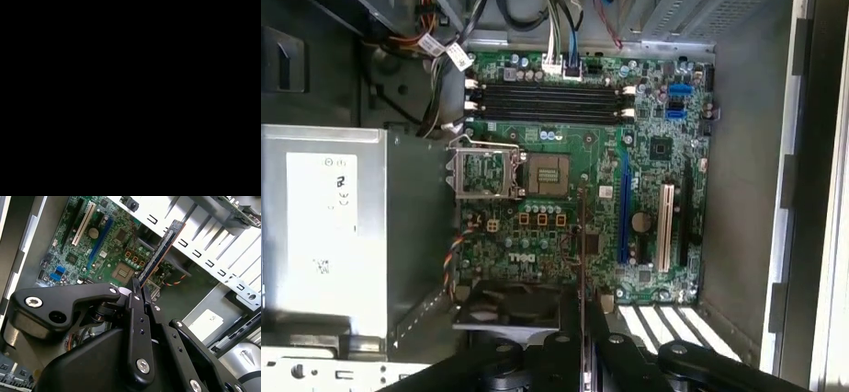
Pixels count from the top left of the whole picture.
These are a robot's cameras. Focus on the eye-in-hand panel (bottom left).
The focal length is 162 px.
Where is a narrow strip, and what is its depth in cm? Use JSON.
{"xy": [163, 247], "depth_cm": 13.7}
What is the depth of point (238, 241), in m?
0.349
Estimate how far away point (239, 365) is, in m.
0.470
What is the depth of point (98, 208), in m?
0.305
